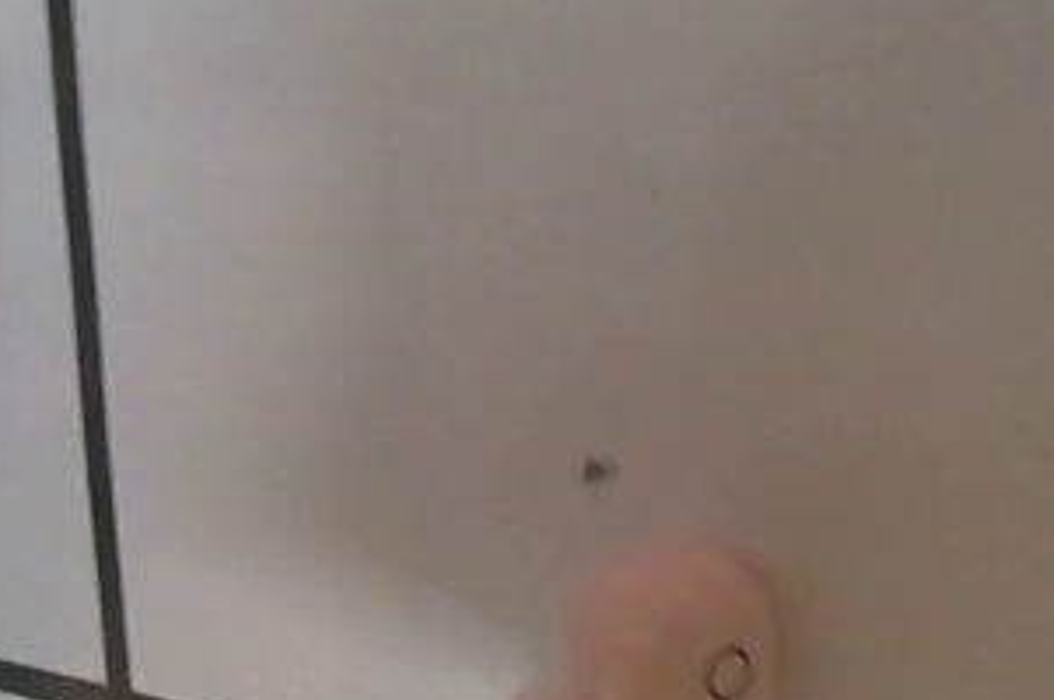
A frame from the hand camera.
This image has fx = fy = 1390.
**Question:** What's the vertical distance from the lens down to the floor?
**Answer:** ~9.6 cm.

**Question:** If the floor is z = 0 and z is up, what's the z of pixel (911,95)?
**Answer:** ~0.0 cm.

